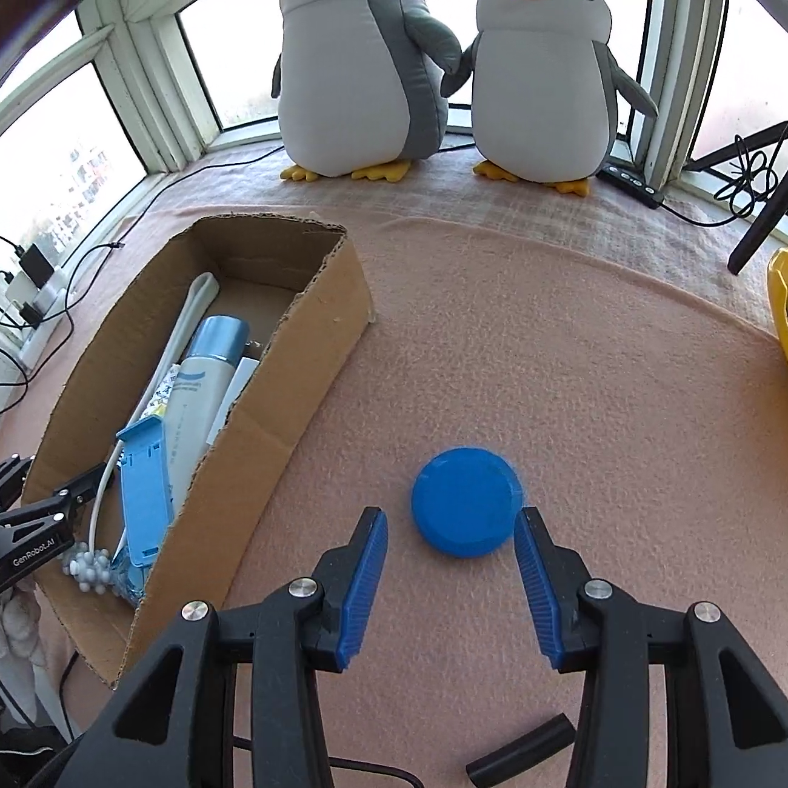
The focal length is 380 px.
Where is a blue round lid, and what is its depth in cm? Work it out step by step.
Position in the image: (467, 500)
Endpoints: (445, 553), (485, 449)
Size in pixels = √((485 - 445)² + (553 - 449)²) = 111 px
True size ≈ 4.9 cm
Distance = focal length · true size / size in pixels = 380 · 4.9 / 111 = 16.8 cm
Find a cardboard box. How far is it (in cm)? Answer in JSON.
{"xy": [303, 388], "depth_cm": 17.1}
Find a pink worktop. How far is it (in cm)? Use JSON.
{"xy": [600, 376], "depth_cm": 19.5}
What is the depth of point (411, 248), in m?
0.245
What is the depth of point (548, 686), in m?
0.134
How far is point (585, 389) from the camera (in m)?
0.192
